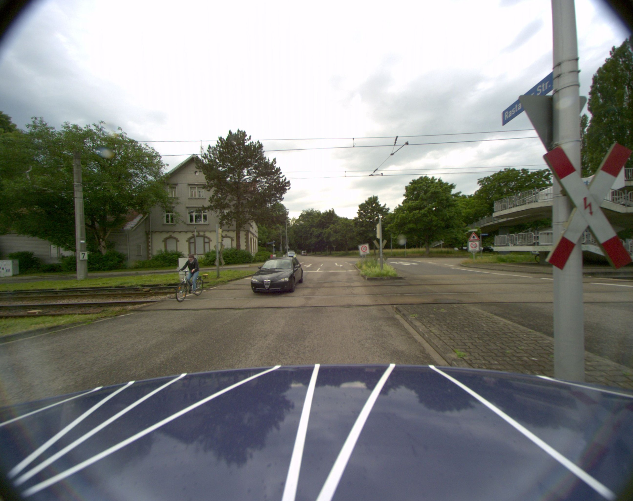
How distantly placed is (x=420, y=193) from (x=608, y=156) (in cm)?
3588

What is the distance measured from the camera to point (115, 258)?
2389 cm

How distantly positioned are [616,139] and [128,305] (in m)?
12.1

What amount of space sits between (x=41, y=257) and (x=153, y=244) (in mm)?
10143

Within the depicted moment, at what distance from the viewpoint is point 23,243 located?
24.4m

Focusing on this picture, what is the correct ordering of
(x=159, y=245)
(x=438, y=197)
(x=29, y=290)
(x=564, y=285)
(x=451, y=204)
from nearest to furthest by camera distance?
(x=564, y=285) < (x=29, y=290) < (x=159, y=245) < (x=438, y=197) < (x=451, y=204)

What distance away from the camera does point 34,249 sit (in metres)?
24.6

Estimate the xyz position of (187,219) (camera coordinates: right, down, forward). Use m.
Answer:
(-17.78, -4.59, 30.44)

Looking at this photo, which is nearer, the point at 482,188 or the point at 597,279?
the point at 597,279

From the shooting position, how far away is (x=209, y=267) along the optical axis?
25.1m

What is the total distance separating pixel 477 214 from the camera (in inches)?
1813

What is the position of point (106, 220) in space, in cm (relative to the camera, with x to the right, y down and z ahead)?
(-2190, -338, 2304)

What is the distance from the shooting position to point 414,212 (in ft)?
112

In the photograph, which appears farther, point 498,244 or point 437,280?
point 498,244

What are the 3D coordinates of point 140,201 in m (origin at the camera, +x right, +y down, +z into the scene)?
(-17.27, -4.98, 21.66)

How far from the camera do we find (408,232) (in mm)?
37570

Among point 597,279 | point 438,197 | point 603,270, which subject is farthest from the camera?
point 438,197

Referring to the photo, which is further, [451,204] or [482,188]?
[482,188]

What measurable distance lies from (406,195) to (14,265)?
48.0 metres

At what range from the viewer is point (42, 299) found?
1028 centimetres

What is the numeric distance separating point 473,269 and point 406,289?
8.39 meters

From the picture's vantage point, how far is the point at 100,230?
82.7ft

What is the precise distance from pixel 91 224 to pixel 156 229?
6517 millimetres
